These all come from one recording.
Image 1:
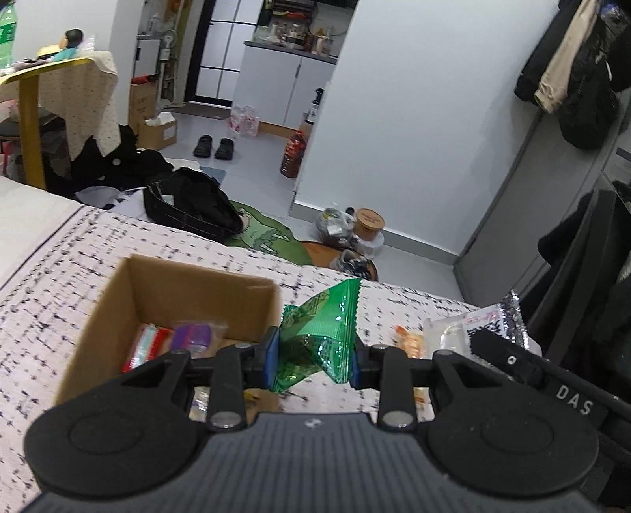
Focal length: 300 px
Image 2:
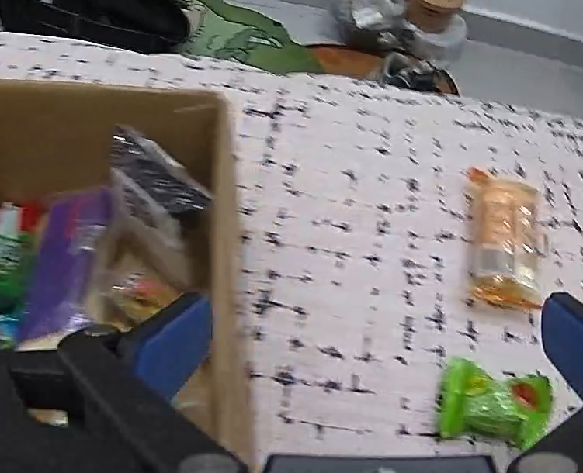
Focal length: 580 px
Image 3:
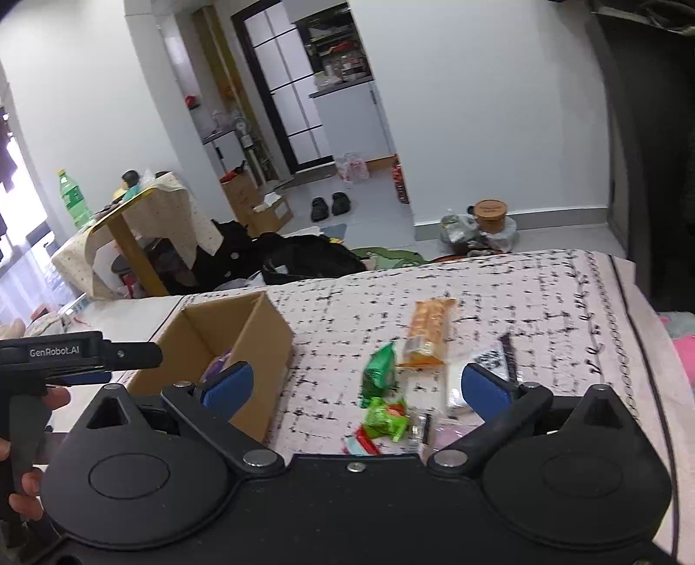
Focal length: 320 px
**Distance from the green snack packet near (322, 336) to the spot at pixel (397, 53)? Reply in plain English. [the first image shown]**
approx 119.7 cm

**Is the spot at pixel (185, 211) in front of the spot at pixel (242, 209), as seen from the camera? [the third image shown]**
Yes

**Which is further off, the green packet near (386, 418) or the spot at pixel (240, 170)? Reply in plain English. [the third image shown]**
The spot at pixel (240, 170) is further.

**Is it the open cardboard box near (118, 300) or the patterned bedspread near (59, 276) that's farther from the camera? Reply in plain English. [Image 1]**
The patterned bedspread is farther.

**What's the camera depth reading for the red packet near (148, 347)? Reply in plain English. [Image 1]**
Looks like 24.5 cm.

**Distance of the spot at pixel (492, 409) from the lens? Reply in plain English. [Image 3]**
Estimated at 9.6 cm.

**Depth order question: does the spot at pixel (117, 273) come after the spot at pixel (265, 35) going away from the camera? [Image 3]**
No

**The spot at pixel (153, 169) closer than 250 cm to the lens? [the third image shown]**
Yes

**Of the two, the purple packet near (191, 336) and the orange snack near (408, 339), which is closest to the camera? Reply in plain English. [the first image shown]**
Going with the purple packet.

